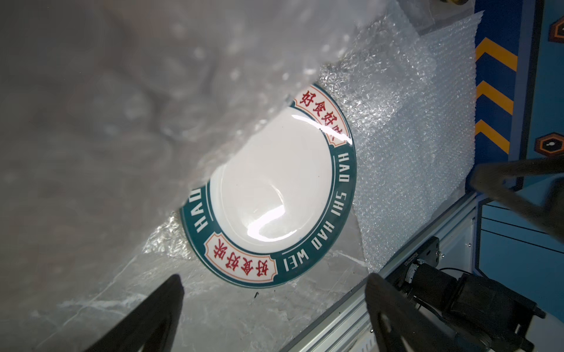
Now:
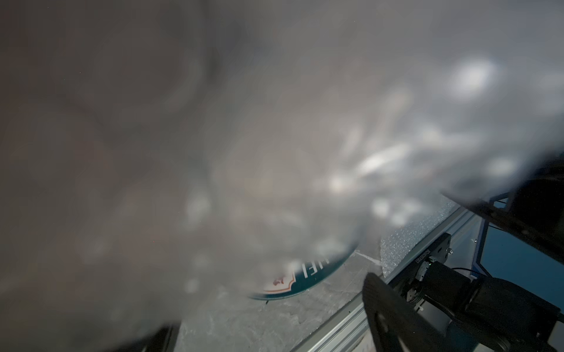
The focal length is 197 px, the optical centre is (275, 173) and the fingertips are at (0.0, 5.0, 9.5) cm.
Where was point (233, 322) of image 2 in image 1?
[225, 314]
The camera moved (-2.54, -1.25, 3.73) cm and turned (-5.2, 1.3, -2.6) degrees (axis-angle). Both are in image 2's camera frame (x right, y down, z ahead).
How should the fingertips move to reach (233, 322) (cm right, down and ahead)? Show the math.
Same point in image 1: (225, 314)
Lens distortion: small
With the camera's turn undone = (225, 314) rotated by (5.2, -1.3, 2.6) degrees = (218, 287)
Parallax in y = 287 - 322 = -35 px
Pixels from centre = 287 - 173 = 114 px
Depth = (focal length * move down - pixels from centre * move ahead) / parallax = (197 * (-1.25) - 114 * 3.73) / (-35) = (-246.25 - 425.22) / (-35) = -671.47 / (-35) = 19.2 cm
Right of the camera ≈ -4.1 cm
Down from the camera ≈ 13.7 cm
Offset = (right, down, depth) - fingertips = (-4.1, 13.7, 19.2) - (0.0, 5.0, 9.5) = (-4.1, 8.7, 9.7) cm
Between the fingers? no
